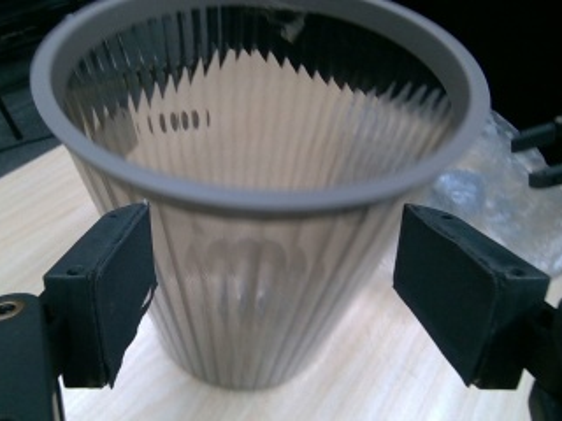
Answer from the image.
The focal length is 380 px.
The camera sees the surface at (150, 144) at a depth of 25 centimetres.
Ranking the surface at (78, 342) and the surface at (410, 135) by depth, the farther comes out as the surface at (410, 135).
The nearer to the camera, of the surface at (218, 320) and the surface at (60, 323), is the surface at (60, 323).
